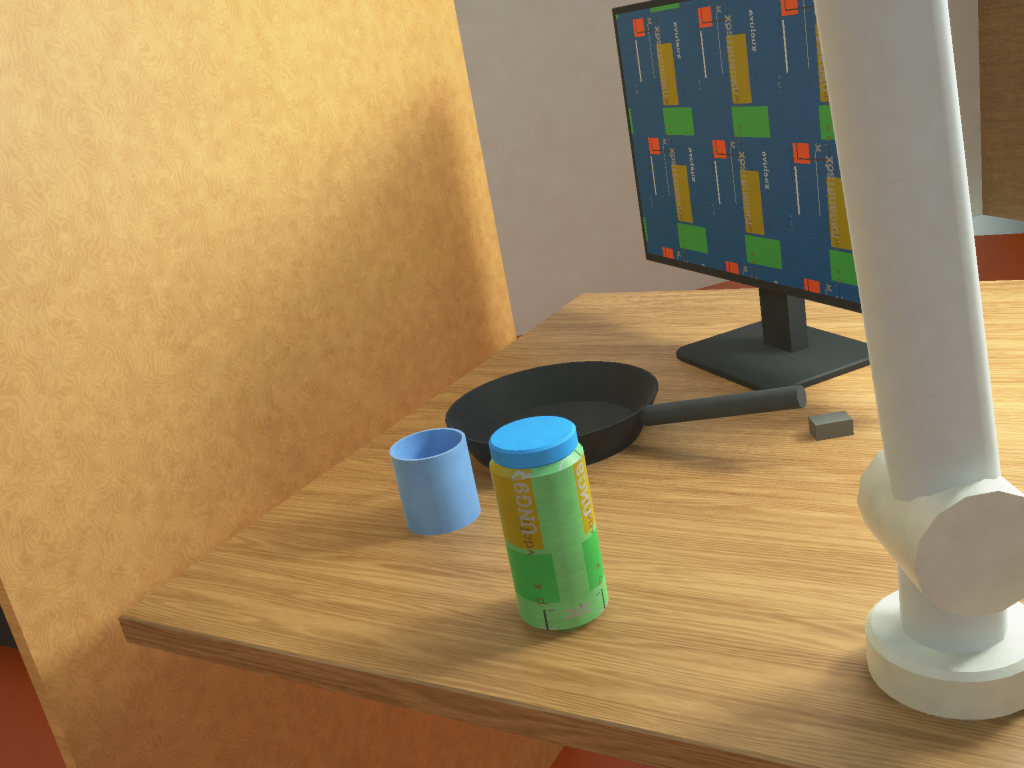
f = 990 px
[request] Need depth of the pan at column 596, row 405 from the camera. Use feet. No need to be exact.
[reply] 4
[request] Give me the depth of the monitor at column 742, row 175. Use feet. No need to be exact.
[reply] 4
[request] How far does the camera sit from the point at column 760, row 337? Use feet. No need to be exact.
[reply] 4
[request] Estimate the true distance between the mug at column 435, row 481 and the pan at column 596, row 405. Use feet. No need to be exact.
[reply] 1
